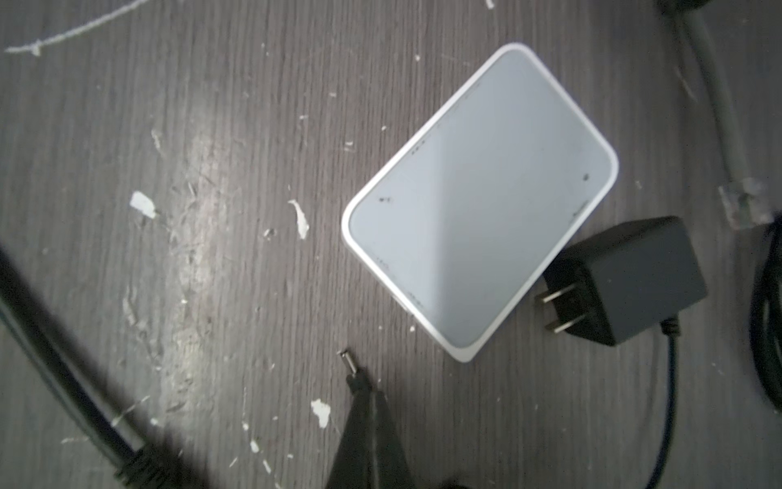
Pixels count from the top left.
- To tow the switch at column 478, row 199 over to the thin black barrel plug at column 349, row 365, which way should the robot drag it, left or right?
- left
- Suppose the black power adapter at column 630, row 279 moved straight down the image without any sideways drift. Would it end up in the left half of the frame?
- no
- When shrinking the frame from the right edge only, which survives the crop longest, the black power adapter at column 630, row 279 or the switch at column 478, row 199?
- the switch
